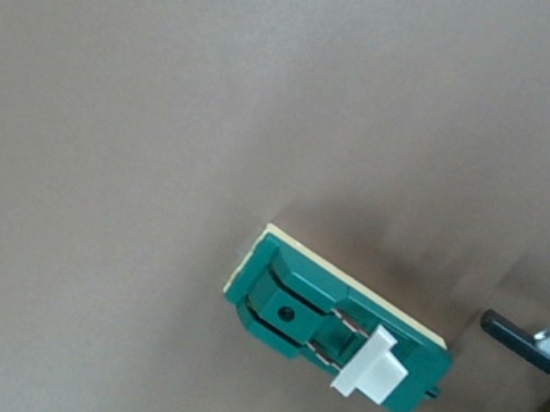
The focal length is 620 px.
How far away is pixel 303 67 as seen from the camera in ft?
1.048

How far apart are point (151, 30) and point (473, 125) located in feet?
0.565

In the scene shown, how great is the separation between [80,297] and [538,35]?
0.283 metres

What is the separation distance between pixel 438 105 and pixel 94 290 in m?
0.218

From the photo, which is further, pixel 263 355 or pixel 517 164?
pixel 263 355

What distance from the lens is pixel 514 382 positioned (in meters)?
0.348

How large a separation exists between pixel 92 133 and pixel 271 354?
0.163 m

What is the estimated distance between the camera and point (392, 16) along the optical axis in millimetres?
311

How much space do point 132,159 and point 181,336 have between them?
0.357 feet

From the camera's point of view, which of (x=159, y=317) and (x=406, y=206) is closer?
(x=406, y=206)

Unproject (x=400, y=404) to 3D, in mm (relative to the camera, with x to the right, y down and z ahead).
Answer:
(66, 105, 327)

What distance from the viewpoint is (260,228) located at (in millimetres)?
340

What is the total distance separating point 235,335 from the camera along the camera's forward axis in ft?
1.169

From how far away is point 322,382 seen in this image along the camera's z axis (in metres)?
0.359

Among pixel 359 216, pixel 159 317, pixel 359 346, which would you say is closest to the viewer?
pixel 359 346

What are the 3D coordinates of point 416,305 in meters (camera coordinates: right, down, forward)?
(0.077, 0.055, 0.343)

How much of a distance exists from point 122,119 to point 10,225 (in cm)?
9.6

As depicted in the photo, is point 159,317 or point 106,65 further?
point 159,317

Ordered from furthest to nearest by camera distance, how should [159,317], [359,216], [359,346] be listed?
[159,317] → [359,216] → [359,346]

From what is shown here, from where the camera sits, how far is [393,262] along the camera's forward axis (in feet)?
1.110

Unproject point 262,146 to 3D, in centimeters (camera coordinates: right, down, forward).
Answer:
(-0.7, -3.1, 33.0)

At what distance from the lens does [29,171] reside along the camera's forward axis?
343mm

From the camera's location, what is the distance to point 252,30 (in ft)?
1.041
